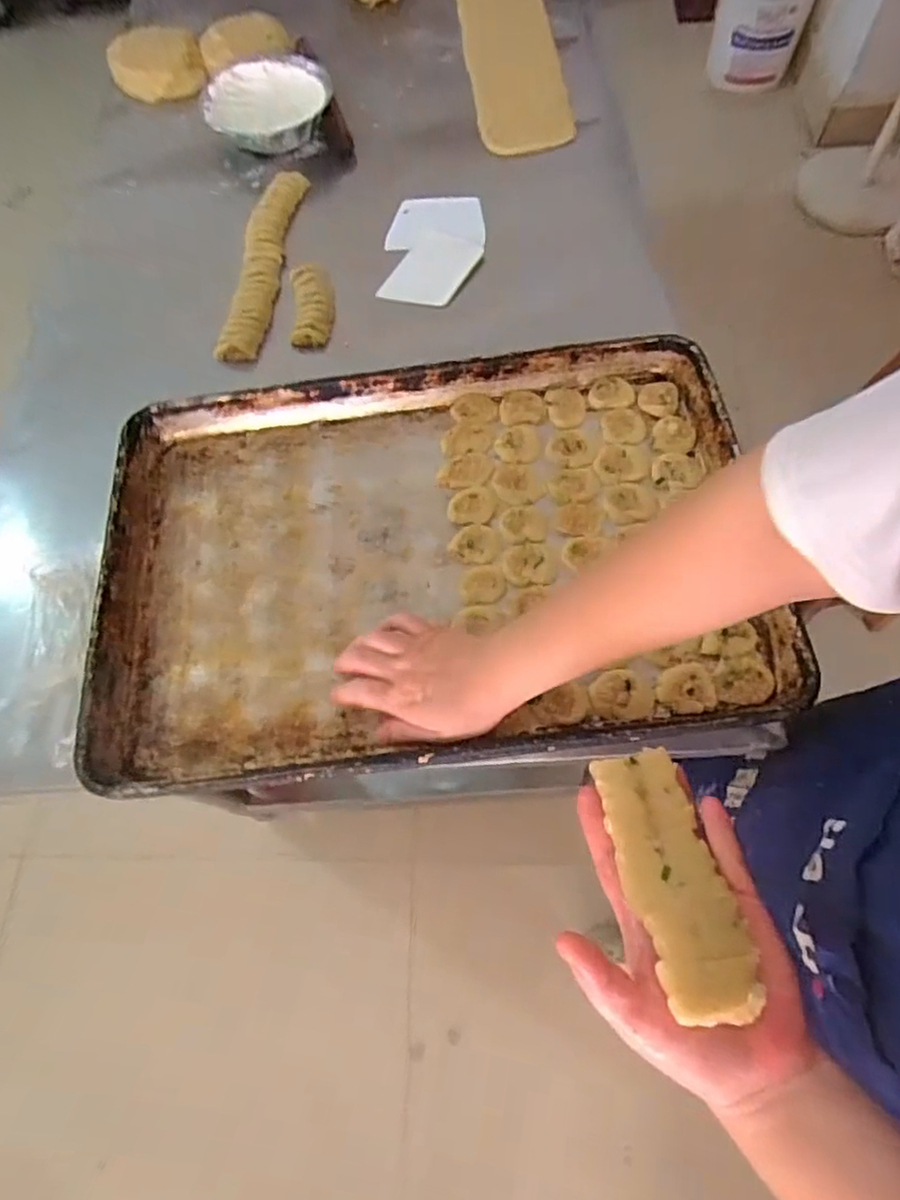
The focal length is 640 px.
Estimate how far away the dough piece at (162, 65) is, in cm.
85.6
